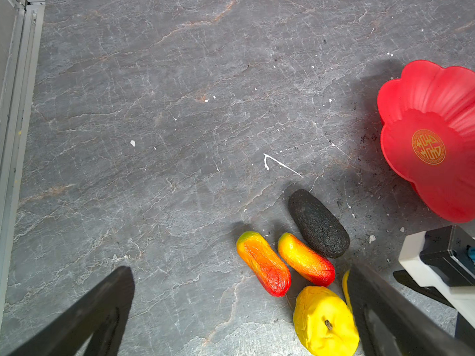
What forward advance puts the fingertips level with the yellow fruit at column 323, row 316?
7.9 centimeters
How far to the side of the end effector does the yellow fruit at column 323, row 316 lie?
Right 9.0 centimeters
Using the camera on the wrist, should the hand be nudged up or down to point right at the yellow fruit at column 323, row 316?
Down
